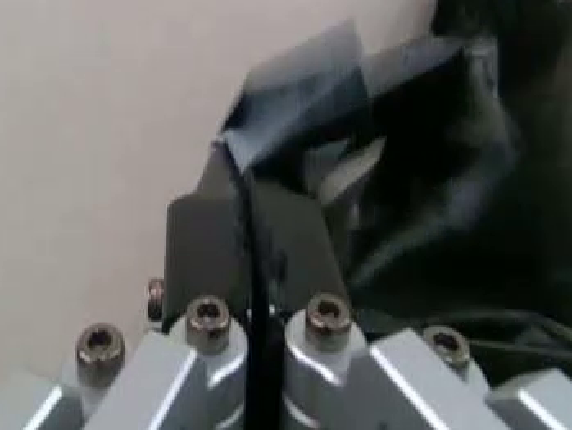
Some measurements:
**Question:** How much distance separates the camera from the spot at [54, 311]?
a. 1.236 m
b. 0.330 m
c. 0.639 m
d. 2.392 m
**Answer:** b

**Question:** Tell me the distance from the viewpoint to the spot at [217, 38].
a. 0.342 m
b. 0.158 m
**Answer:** a

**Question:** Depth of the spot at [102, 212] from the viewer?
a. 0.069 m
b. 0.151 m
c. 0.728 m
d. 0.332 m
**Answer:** d

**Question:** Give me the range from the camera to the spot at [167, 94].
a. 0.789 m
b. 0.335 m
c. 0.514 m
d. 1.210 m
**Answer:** b

